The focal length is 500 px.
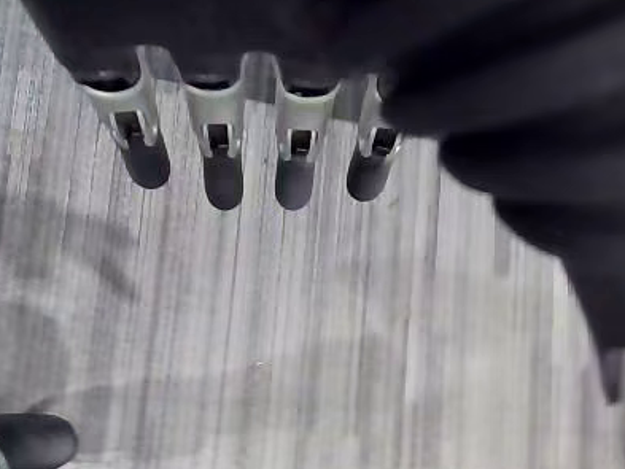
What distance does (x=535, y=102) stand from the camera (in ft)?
0.23

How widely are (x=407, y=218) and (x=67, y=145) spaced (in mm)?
474

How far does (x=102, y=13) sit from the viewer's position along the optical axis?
0.08 meters

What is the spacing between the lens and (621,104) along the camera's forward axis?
2.60 inches

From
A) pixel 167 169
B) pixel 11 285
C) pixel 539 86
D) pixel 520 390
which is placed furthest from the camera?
pixel 520 390

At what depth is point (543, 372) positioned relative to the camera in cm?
77.5

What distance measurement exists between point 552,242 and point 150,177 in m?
0.11

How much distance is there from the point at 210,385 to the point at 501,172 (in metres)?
0.59

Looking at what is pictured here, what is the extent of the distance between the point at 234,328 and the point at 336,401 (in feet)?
0.57

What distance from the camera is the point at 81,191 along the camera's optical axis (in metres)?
0.62

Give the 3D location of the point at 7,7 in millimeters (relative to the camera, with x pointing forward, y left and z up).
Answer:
(632, 381, 282)

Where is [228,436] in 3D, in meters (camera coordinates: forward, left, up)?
(0.606, 0.108, -0.261)

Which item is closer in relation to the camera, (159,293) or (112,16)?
(112,16)

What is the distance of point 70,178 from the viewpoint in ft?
2.02

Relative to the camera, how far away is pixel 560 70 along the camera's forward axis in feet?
0.21

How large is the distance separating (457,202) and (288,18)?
29.18 inches

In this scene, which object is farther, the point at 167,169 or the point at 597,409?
the point at 597,409

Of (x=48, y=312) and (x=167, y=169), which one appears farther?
(x=48, y=312)

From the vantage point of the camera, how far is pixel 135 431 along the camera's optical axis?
57.1cm

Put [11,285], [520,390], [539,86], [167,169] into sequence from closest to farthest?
[539,86] < [167,169] < [11,285] < [520,390]

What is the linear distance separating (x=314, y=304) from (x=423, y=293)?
16.9 cm

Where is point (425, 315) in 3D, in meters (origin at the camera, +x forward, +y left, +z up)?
(0.735, -0.164, -0.120)

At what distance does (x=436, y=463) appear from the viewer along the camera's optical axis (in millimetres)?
692
